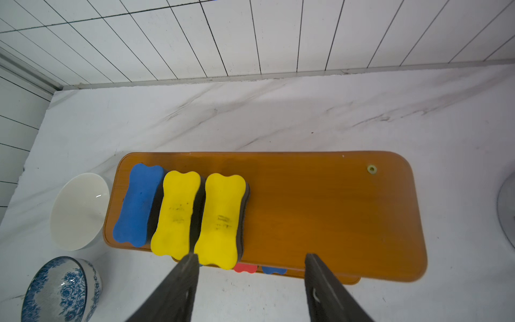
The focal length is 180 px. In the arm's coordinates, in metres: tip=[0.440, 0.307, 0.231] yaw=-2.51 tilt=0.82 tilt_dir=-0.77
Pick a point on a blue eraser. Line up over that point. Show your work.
Blue eraser: at (138, 203)
Spot straight below the gripper: (265, 251)
Gap right in the picture ≈ -0.122 m
Gap up in the picture ≈ 0.037 m
Picture right, in the arm's axes = (cos(yaw), sin(yaw)) = (cos(-2.51), sin(-2.51)) = (-0.807, -0.590)
Picture up, in the arm's axes = (-sin(yaw), cos(yaw)) = (0.590, -0.807)
Move = gap right · picture right + gap up · picture up = -0.122 · (-0.807, -0.590) + 0.037 · (0.590, -0.807) = (0.120, 0.042) m
New position = tip + move = (0.440, 0.307) + (0.120, 0.042) = (0.560, 0.349) m
Length of the move = √(0.120² + 0.042²) = 0.127 m
Already lined up (within 0.02 m)? 0.127 ≥ 0.02, so no
